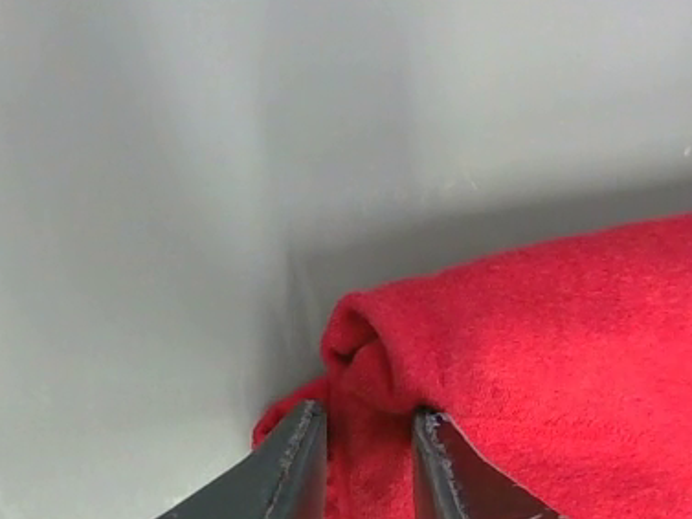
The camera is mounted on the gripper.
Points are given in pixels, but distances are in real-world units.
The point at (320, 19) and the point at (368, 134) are 0.023 metres apart.
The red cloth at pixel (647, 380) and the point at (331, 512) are 0.074 metres apart.
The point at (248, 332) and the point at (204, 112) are 0.044 metres apart.
